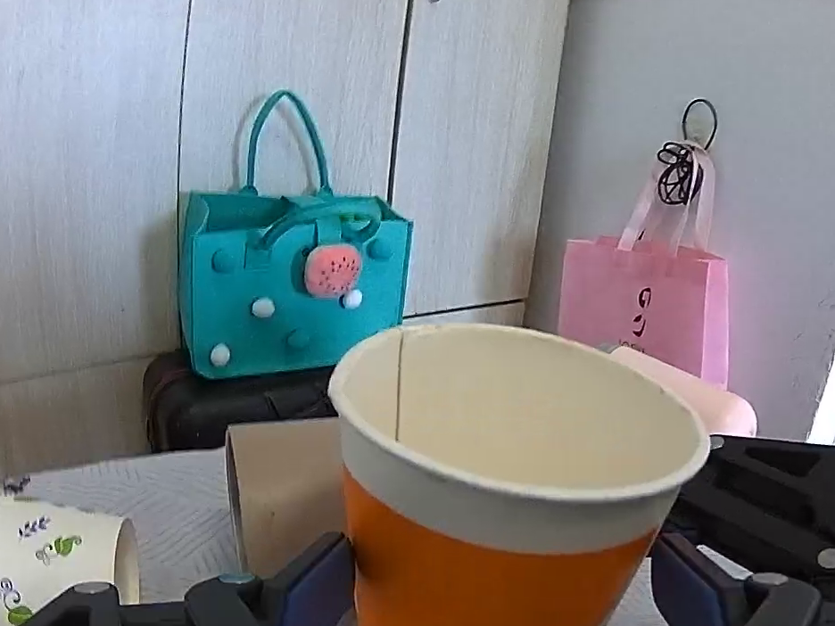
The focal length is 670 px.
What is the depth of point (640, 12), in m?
1.011
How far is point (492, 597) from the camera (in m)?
0.126
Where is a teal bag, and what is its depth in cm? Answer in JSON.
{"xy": [283, 284], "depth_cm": 76.1}
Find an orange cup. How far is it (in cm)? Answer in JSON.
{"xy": [585, 448], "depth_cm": 17.6}
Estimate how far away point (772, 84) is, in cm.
83.5
